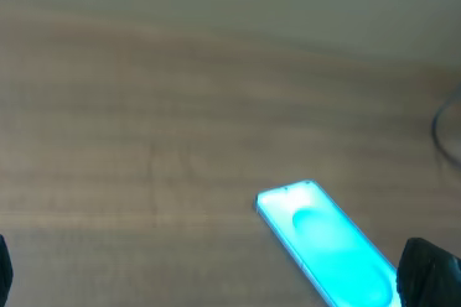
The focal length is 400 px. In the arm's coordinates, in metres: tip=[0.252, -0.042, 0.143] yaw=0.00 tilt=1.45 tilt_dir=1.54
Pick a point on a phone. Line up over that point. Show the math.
Phone: pixel (350, 272)
Where the gripper would land: below the image
Offset right in the image ≈ 0.143 m
Offset up in the image ≈ 0.122 m
Image right, in the arm's axes = (cos(yaw), sin(yaw)) = (cos(0.00), sin(0.00)) = (1.000, 0.000)
Image up, in the arm's axes = (-sin(yaw), cos(yaw)) = (0.000, 1.000)
Move = offset right × image right + offset up × image up = 0.143 × (1.000, 0.000) + 0.122 × (0.000, 1.000) = (0.143, 0.122) m
Goal = tip + move = (0.252, -0.042) + (0.143, 0.122) = (0.395, 0.080) m
Distance to move = √(0.143² + 0.122²) = 0.188 m
Lined up already (within 0.02 m)? 0.188 ≥ 0.02, so no
